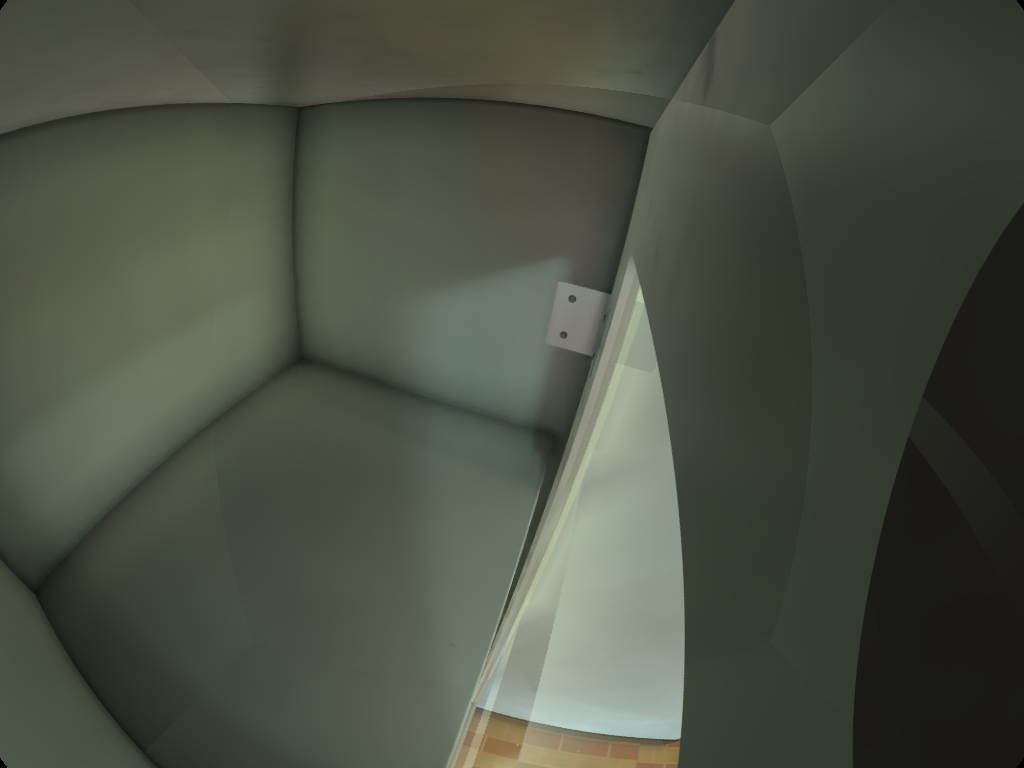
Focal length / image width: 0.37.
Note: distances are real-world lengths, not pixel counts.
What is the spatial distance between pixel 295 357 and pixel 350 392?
0.094m

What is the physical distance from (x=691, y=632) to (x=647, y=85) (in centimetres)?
17.6

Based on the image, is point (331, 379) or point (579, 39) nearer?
point (579, 39)

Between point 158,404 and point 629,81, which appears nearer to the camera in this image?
point 629,81

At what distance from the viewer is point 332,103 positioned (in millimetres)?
237

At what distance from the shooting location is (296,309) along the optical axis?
349 mm

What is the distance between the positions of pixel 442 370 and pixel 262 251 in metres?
0.202

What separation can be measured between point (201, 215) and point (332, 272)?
0.449ft

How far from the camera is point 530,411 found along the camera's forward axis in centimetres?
33.4

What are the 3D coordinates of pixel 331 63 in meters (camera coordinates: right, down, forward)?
(-0.087, -0.155, 0.124)

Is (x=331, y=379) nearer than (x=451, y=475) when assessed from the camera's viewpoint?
No

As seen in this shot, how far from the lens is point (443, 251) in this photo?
28.3cm

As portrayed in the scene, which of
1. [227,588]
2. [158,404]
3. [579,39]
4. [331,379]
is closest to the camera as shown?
[579,39]

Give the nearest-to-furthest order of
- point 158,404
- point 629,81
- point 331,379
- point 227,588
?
1. point 629,81
2. point 227,588
3. point 158,404
4. point 331,379

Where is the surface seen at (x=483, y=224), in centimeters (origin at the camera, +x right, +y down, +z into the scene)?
(-2.1, -11.8, 26.5)

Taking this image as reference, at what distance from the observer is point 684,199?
0.233ft

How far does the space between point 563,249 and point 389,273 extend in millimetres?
147

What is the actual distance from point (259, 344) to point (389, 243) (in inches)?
6.34

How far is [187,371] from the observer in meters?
0.229

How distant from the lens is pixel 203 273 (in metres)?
0.220

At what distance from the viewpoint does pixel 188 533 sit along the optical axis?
0.175 m

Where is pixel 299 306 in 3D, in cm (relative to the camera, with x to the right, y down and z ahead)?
(-21.8, -8.0, 34.6)

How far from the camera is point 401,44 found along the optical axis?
10.5 cm
